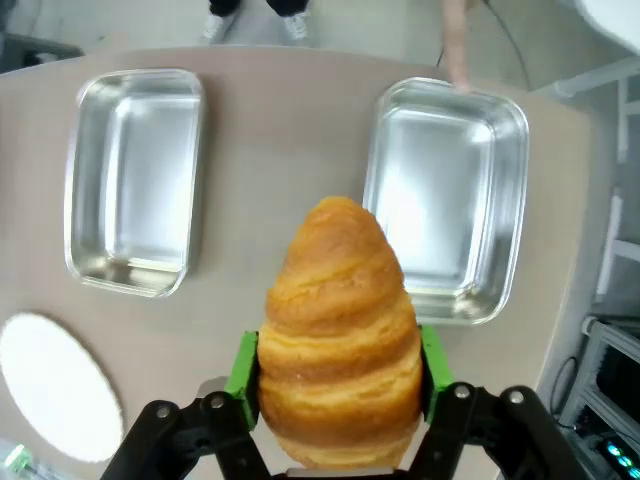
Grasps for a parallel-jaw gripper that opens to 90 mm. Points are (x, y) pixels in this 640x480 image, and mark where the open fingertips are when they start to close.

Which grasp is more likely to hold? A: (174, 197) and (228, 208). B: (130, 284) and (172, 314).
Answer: A

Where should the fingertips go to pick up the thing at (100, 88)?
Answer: [[186, 178], [220, 186]]

